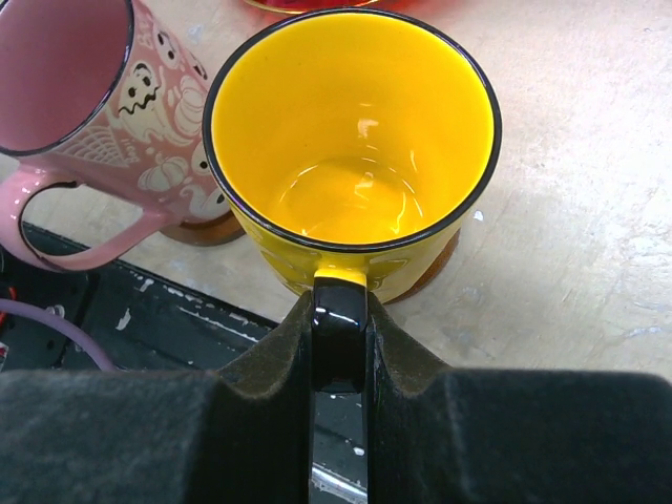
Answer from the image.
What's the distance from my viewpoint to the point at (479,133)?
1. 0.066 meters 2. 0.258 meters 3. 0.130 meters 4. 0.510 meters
3.

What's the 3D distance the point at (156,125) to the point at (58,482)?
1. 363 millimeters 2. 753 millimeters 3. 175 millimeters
3.

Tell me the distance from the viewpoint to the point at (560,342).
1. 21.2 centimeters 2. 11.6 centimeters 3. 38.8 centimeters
1.

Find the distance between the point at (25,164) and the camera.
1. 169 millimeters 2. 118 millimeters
1.

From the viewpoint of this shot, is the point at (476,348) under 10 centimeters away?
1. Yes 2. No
2.

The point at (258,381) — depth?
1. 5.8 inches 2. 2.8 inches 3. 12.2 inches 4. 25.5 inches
2.

